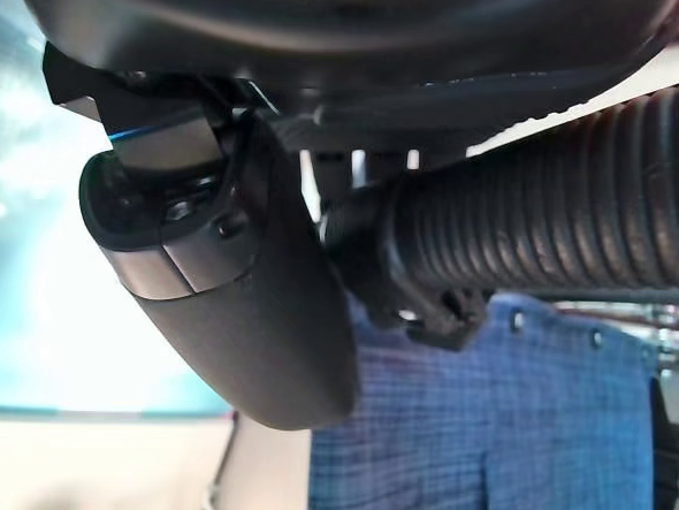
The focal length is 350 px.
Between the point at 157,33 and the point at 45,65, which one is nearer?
the point at 157,33

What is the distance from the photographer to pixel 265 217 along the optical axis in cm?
6.4

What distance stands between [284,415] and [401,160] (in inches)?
3.02

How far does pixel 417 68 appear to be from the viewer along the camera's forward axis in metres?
0.051

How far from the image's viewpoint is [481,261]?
6.8 cm

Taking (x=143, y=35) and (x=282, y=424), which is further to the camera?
(x=282, y=424)

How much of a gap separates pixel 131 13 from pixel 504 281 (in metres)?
0.072

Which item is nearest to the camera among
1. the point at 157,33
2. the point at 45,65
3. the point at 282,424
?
the point at 157,33

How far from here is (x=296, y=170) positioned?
0.244ft

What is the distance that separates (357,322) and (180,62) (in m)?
0.107

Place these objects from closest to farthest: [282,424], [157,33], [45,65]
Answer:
[157,33] < [45,65] < [282,424]

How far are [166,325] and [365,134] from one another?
5.7cm

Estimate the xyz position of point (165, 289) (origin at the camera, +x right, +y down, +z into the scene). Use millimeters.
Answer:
(-33, 7, 65)

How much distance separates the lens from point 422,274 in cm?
8.0

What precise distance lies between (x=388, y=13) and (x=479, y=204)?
3.7cm

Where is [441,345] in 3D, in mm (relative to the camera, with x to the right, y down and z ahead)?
(33, 30, 111)

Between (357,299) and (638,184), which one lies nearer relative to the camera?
(638,184)

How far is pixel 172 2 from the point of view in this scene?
0.039 meters

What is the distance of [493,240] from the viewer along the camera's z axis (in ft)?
0.212

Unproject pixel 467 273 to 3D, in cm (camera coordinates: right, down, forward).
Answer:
(2.7, 0.4, 7.1)

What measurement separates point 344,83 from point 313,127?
0.87 inches

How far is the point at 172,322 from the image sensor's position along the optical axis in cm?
7.0

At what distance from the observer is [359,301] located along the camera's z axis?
100 millimetres
